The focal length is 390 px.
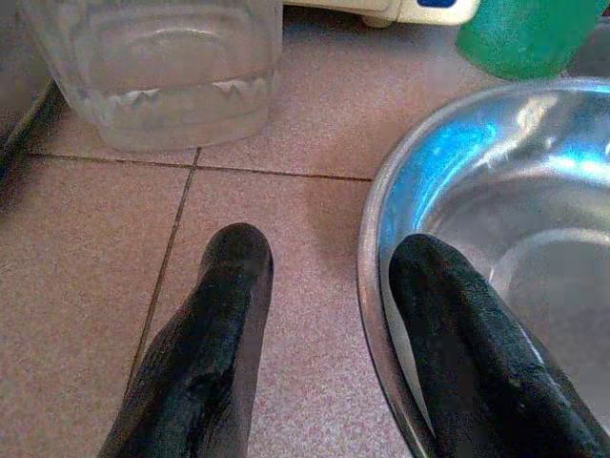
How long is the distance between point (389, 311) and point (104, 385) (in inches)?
3.23

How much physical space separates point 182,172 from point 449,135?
3.98 inches

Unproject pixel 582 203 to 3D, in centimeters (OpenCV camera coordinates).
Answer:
(11.0, -1.0, 15.3)

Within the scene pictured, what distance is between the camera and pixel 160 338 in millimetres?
65

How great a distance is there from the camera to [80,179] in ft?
0.470

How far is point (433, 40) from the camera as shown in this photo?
0.716 feet

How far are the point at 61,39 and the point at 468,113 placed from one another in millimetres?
139

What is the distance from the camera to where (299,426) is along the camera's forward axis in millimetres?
102

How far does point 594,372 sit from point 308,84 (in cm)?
15.9

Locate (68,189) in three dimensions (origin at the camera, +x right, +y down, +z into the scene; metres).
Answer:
(-0.089, -0.015, 0.140)

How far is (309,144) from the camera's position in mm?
163

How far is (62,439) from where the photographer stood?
9.7cm

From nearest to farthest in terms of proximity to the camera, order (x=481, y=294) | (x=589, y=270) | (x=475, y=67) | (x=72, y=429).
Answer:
(x=481, y=294), (x=72, y=429), (x=589, y=270), (x=475, y=67)

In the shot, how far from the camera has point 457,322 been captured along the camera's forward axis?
0.068 metres

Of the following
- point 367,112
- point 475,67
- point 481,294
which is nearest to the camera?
point 481,294

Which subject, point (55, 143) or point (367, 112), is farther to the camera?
point (367, 112)

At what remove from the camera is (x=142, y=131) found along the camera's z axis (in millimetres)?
148

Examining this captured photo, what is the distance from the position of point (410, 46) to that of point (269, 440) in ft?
0.671

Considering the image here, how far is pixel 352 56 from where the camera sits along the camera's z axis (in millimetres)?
201

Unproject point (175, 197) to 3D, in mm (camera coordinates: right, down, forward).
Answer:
(-50, -12, 143)

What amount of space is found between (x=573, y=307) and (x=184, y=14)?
0.165 m

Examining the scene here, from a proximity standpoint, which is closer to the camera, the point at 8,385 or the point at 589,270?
the point at 8,385

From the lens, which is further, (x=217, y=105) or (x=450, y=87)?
(x=450, y=87)
